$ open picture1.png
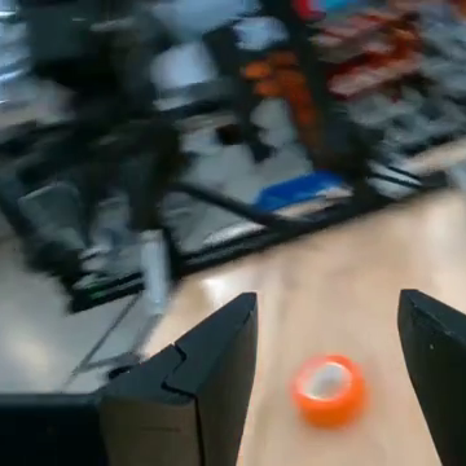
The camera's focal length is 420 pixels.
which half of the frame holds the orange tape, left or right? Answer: Right.
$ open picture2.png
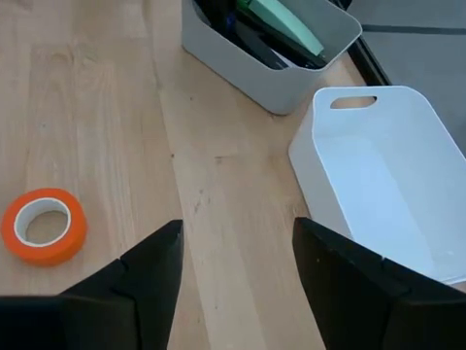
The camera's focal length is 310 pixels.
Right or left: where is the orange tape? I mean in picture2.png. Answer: Left.
